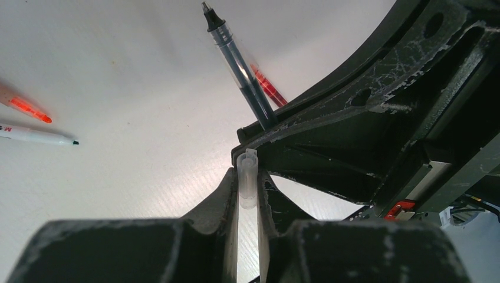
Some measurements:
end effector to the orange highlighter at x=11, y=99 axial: 2 inches
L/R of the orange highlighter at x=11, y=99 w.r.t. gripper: Left
